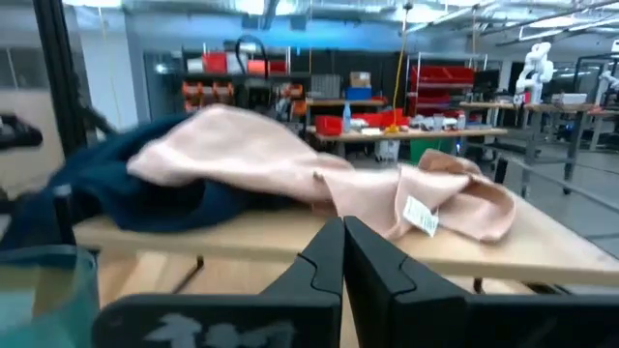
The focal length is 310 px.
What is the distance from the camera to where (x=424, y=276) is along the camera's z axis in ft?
0.208

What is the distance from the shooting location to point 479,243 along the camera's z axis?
23.1 centimetres

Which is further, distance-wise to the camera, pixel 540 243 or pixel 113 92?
pixel 113 92

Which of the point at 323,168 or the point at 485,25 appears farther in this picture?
the point at 485,25

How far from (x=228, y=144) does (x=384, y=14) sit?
5160 millimetres

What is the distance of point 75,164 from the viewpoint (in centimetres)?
28.4

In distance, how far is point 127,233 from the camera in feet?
0.774

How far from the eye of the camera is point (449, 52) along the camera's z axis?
15.893 ft

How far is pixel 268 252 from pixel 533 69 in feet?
11.979

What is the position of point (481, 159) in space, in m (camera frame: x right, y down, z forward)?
(2.260, -0.209, 4.133)

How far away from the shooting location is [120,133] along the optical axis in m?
0.318

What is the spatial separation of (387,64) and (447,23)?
118.3cm

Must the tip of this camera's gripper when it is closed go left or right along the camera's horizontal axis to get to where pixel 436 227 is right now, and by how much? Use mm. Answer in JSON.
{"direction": "right", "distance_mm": 92}

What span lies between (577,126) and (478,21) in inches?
94.93

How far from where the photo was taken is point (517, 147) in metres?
3.466

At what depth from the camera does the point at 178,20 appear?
15.328 ft

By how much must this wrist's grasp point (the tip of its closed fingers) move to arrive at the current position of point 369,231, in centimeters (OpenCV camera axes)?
(0.6, -0.2, -2.0)

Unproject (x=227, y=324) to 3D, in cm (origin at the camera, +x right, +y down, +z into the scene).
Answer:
(-0.9, 1.7, 3.5)

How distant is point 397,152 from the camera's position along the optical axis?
470.3cm

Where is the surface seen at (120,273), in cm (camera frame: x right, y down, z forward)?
(-27.7, 14.3, 44.9)

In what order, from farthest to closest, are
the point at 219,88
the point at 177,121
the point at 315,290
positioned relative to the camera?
the point at 219,88 → the point at 177,121 → the point at 315,290

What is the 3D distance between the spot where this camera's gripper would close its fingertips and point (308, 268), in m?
0.043

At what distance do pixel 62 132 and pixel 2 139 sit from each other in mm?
248

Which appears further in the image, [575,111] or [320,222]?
[575,111]

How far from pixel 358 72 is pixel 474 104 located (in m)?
1.697

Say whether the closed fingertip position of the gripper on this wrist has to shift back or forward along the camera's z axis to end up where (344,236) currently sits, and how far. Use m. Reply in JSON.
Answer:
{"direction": "back", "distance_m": 0.021}

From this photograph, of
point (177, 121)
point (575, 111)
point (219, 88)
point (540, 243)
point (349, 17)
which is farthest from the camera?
point (349, 17)
